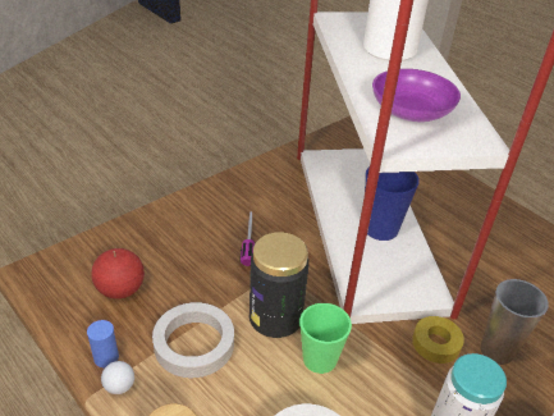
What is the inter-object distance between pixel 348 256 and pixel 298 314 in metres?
0.16

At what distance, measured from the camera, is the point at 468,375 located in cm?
63.4

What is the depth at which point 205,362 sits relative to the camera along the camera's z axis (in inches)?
30.23

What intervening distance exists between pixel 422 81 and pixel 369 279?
11.78 inches

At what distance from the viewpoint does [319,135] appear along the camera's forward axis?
4.043ft

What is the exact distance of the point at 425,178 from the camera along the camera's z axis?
44.75 inches

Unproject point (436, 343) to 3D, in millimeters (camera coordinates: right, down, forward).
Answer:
(217, 184, 815)

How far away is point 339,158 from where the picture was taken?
1142mm

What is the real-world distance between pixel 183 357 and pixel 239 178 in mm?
418

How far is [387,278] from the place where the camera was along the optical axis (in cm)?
90.7

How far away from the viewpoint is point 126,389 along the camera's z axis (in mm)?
740

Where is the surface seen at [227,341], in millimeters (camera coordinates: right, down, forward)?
(-65, 175, 796)

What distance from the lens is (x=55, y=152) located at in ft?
8.69
